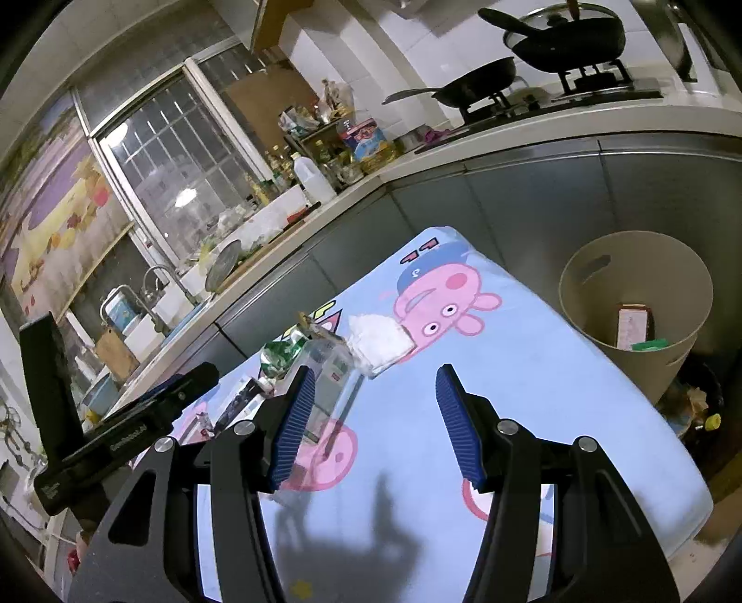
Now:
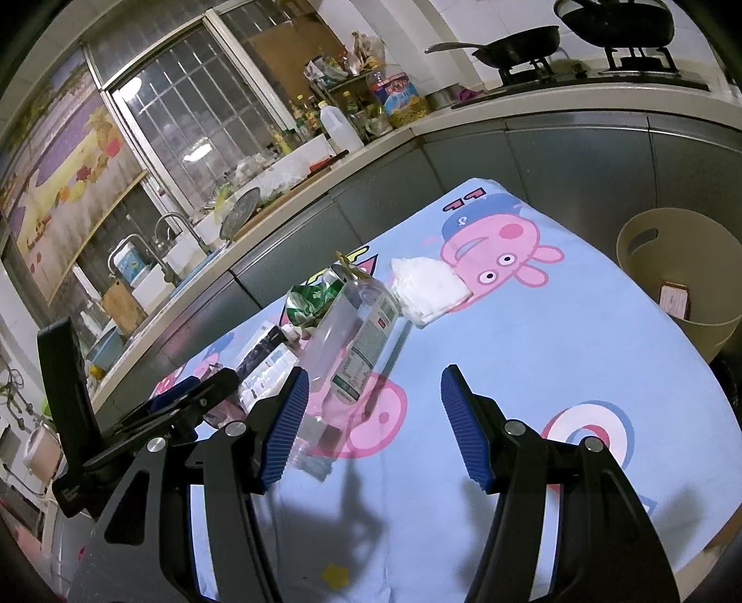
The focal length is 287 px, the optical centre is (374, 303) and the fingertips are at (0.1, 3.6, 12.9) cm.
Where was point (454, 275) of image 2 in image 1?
[400, 330]
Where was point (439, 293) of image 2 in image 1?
[388, 346]
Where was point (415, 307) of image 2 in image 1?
[367, 360]
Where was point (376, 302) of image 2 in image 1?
[329, 359]
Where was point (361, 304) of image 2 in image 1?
[321, 359]
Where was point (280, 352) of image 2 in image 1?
[256, 402]
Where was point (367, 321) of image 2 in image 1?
[322, 376]
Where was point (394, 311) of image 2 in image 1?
[347, 365]
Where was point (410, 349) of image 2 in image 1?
[363, 398]
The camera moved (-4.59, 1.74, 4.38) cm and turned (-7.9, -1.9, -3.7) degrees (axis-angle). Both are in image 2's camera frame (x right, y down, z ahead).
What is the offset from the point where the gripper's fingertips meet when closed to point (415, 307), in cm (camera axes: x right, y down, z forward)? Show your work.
Same point in image 1: (367, 360)
Lens distortion: small
Corrected for the turn = (367, 360) rotated by (7.9, 1.9, 3.7) degrees = (374, 319)
Parallax in x = 374 − 415 = -41 px
Pixels from centre = 374 − 374 = 0 px
Depth = (focal length × move right − pixels from centre × move ahead) ÷ parallax = (287 × (-4.59) − 0 × 4.38) ÷ (-41) = (-1317.33 − 0) ÷ (-41) = -1317.33 ÷ (-41) = 32.1 cm
Right of the camera = (x − centre x) × depth ÷ focal length = (415 − 374) × 32.1 ÷ 287 = 4.6 cm
Down from the camera = (y − centre y) × depth ÷ focal length = (307 − 303) × 32.1 ÷ 287 = 0.4 cm
Offset = (right, down, depth) − fingertips = (4.6, 0.4, 32.1) − (0.1, 3.6, 12.9) = (4.5, -3.2, 19.2) cm
Between the fingers? no
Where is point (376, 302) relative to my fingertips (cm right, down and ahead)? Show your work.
Same point in image 1: (329, 359)
Lens distortion: small
Corrected for the turn = (329, 359) rotated by (7.9, 1.9, 3.7) degrees = (337, 316)
Parallax in x = 337 − 376 = -39 px
Pixels from centre = 337 − 374 = -37 px
Depth = (focal length × move right − pixels from centre × move ahead) ÷ parallax = (287 × (-4.59) − (-37) × 4.38) ÷ (-39) = (-1317.33 − (-162.06)) ÷ (-39) = -1155.27 ÷ (-39) = 29.6 cm
Right of the camera = (x − centre x) × depth ÷ focal length = (376 − 374) × 29.6 ÷ 287 = 0.2 cm
Down from the camera = (y − centre y) × depth ÷ focal length = (302 − 303) × 29.6 ÷ 287 = -0.1 cm
Offset = (right, down, depth) − fingertips = (0.2, -0.1, 29.6) − (0.1, 3.6, 12.9) = (0.1, -3.7, 16.7) cm
Between the fingers? no
